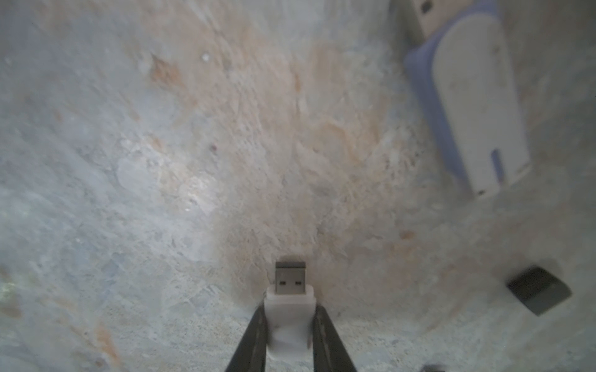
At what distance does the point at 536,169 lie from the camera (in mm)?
72

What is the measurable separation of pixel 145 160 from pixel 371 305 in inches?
4.18

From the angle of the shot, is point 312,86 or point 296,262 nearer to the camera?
point 312,86

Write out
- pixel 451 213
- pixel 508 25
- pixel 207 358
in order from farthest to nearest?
pixel 207 358 > pixel 451 213 > pixel 508 25

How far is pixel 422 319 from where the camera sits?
101 mm

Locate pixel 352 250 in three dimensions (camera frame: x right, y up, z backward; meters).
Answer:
(0.025, -0.020, -0.084)

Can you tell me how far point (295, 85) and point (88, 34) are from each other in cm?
5.6

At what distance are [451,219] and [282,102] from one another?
0.074 metres

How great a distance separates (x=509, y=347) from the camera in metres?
0.110

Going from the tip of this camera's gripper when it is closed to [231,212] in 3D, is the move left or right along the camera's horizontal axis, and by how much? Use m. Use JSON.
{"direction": "left", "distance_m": 0.022}

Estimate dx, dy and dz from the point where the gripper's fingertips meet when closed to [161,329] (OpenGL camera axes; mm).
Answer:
(-62, -8, -5)

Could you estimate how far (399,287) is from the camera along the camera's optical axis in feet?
0.303

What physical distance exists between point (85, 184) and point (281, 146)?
0.223 ft

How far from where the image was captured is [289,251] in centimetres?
8.4

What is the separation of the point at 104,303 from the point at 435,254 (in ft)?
0.472

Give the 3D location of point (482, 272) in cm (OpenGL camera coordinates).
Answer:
(8.3, -3.0, -9.0)

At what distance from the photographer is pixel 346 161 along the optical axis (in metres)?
0.070

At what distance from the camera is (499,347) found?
0.361ft

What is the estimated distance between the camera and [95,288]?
0.293 feet

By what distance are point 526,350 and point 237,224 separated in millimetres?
164

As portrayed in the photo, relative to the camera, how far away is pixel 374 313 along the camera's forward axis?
98 mm

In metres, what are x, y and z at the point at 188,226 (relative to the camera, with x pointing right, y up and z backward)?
(-0.038, -0.010, -0.079)

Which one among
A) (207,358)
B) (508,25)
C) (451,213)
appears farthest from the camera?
(207,358)

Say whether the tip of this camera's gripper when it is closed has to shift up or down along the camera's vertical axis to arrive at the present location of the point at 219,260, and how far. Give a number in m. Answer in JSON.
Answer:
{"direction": "up", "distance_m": 0.027}

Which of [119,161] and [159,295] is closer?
[119,161]

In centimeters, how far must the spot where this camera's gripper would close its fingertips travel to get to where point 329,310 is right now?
1.8
